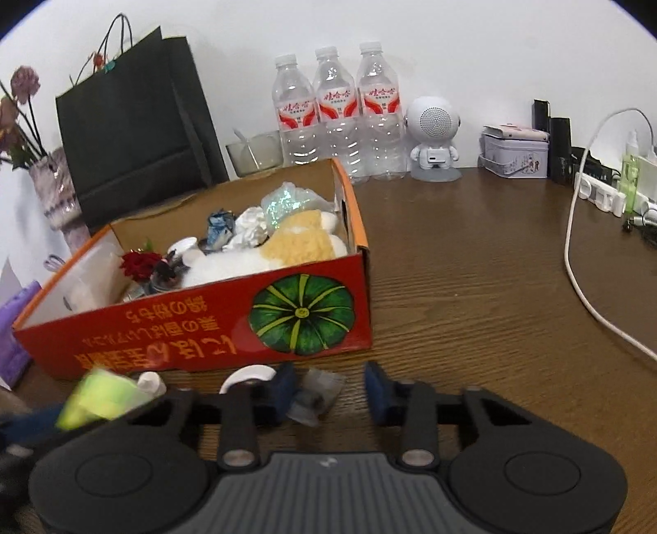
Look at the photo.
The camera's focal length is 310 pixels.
Does the surface at (99, 115) lie beyond 70 cm of the camera? Yes or no?
no
Camera-to-surface at (511, 240) range in cm? No need to be exact. Tell me briefly.
Looks like 26 cm.
Quick one: depth of the surface at (104, 385) in cm? No need to be exact. Tell me briefly.
12 cm.
What's the z-distance of the surface at (99, 166) from the camera in cm? No need to be exact. Tell me briefly.
It's about 35 cm away.
